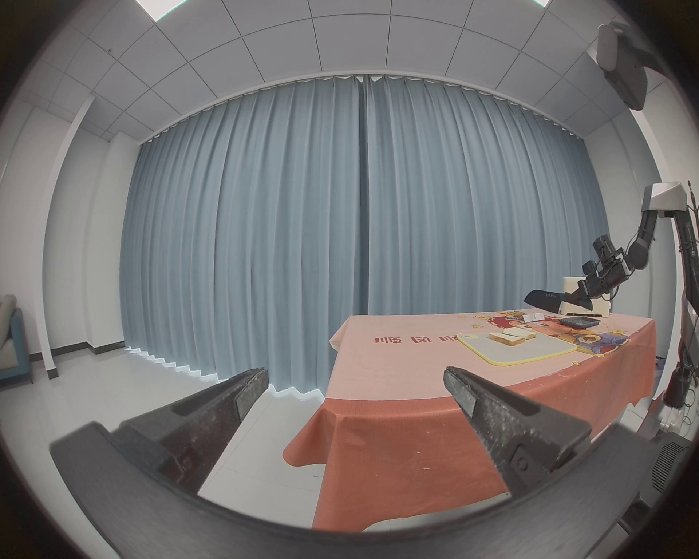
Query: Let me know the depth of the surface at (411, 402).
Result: ~20.6 centimetres
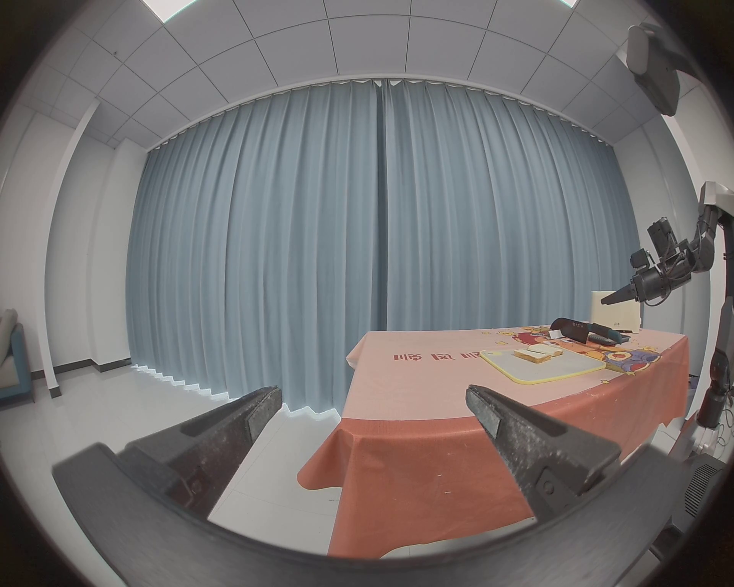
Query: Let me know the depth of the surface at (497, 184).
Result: ~120.4 centimetres
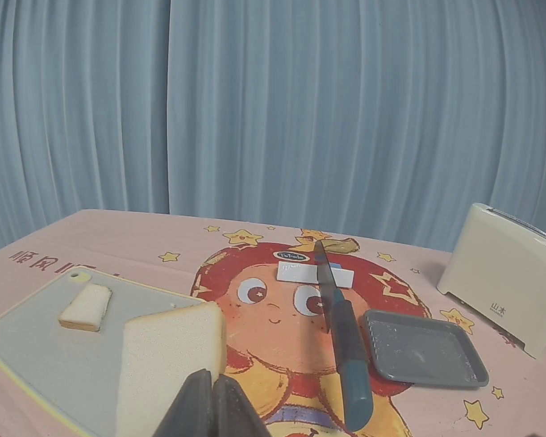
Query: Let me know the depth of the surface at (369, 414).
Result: ~12.4 centimetres
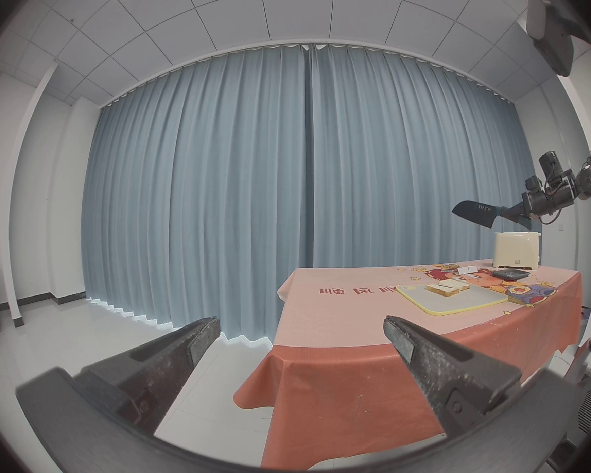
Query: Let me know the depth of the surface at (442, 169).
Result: ~118.1 centimetres
